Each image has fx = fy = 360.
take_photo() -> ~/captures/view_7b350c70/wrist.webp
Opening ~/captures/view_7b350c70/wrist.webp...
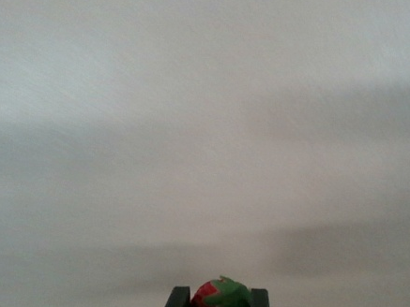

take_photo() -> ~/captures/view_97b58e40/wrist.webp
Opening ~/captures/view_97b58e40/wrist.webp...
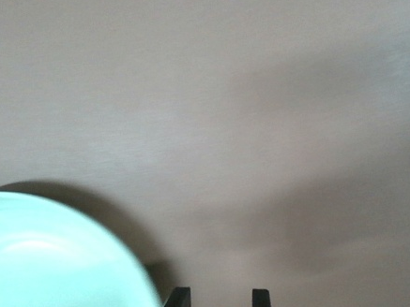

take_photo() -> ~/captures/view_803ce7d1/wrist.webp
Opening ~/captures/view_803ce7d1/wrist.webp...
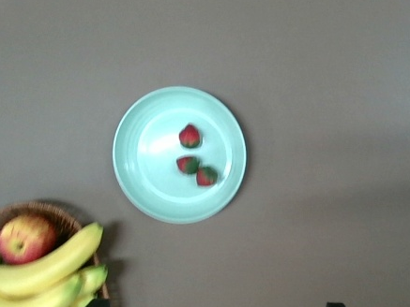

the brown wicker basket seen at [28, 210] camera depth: 0.58 m.
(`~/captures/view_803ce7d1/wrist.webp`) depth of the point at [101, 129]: 0.59 m.
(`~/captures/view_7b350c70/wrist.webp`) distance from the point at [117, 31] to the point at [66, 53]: 0.03 m.
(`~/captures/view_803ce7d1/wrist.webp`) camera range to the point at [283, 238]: 0.55 m.
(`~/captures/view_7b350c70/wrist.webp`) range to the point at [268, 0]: 0.20 m.
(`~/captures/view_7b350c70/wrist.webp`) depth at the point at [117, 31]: 0.22 m.
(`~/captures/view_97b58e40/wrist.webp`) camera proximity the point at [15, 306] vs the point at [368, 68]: The point at [368, 68].
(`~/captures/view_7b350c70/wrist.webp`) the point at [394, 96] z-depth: 0.20 m.
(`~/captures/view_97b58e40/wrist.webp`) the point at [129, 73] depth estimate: 0.24 m.
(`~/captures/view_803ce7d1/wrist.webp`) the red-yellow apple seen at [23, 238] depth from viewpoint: 0.54 m.
